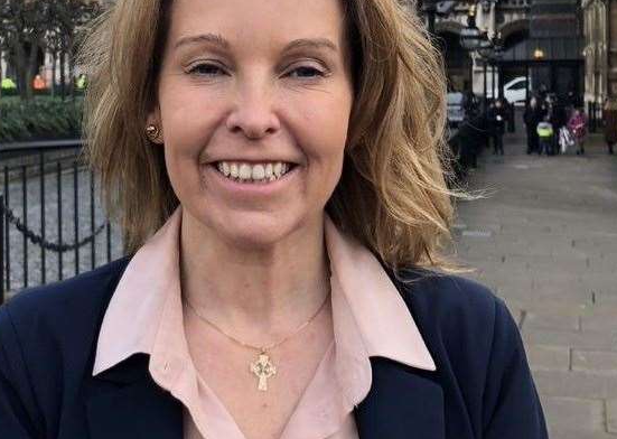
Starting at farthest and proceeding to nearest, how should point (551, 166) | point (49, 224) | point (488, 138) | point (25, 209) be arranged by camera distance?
point (488, 138), point (551, 166), point (49, 224), point (25, 209)

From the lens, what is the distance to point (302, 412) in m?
1.57

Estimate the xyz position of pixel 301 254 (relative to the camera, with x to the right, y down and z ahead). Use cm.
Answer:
(-1, 5, 172)

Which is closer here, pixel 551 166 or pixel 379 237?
pixel 379 237

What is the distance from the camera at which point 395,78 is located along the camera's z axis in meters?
1.73

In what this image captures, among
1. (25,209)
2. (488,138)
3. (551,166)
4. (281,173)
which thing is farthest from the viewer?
(488,138)

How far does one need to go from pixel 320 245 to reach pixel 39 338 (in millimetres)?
448

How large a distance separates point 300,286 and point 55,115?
28321mm

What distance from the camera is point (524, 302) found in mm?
8776

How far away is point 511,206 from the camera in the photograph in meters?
15.8

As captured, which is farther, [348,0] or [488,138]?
[488,138]

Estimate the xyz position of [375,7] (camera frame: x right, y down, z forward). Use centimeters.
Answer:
(9, -30, 165)

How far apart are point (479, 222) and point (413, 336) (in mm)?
12528

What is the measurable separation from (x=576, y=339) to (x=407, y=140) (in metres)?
5.88

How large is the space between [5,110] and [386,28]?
26501 mm

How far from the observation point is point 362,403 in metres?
1.55

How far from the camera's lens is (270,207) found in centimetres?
159

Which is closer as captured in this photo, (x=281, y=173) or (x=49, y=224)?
(x=281, y=173)

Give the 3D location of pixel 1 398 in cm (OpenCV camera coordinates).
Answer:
(-41, 24, 154)

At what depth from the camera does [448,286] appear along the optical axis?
171 centimetres

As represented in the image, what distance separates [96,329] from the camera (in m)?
1.59

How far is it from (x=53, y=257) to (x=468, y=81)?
40.2 meters

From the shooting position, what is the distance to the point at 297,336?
5.56 feet
